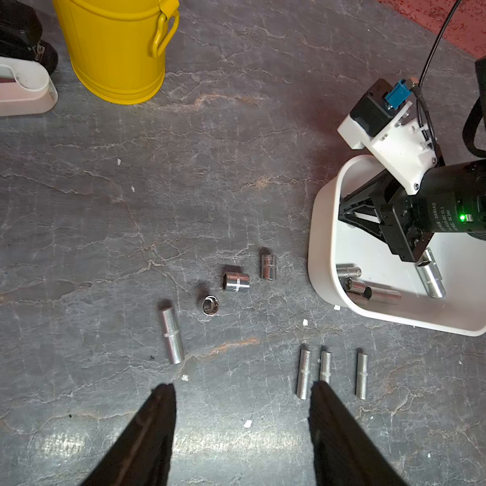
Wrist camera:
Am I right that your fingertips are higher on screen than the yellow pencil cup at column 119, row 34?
No.
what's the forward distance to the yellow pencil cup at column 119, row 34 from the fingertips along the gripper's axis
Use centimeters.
It's 19.2 centimeters.
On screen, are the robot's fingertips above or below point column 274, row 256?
In the image, the robot's fingertips are below point column 274, row 256.
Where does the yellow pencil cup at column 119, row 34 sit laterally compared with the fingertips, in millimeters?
Roughly 94 millimeters left.
